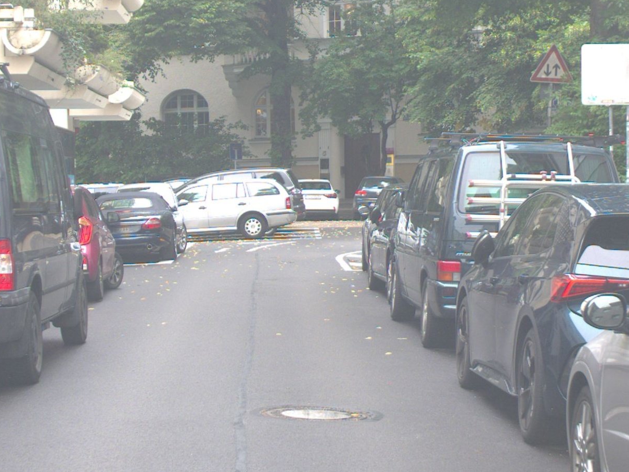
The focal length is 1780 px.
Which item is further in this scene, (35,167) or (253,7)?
(253,7)

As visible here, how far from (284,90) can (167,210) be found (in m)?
39.6

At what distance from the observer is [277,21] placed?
72074 millimetres

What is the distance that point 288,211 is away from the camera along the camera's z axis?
4250 centimetres

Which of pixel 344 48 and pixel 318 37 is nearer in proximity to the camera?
pixel 318 37

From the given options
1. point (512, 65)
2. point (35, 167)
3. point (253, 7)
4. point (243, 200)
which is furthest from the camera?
point (253, 7)

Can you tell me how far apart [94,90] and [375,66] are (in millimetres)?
21137

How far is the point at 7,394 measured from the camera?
13237 mm

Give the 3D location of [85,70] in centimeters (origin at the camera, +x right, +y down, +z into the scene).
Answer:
(-404, -289, 3127)

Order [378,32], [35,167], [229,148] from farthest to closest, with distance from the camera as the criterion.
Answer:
[378,32]
[229,148]
[35,167]

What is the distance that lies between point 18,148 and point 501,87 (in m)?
42.6

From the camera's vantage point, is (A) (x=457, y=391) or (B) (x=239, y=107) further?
(B) (x=239, y=107)

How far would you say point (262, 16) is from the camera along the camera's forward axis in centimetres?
6180

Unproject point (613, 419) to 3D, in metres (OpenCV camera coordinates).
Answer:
(1.34, 0.82, 8.04)

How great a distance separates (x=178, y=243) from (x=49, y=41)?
4.35 meters

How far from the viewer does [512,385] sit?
38.1ft

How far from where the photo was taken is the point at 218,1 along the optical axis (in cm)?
5713

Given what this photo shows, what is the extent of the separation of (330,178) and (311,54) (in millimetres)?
12220

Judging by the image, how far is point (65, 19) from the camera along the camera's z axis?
1202 inches

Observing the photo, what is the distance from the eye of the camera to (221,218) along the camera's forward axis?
42448 millimetres

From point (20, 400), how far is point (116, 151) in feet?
181

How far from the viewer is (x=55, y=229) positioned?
1391 cm

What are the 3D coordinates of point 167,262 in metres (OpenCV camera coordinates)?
(-2.63, 0.46, 31.81)
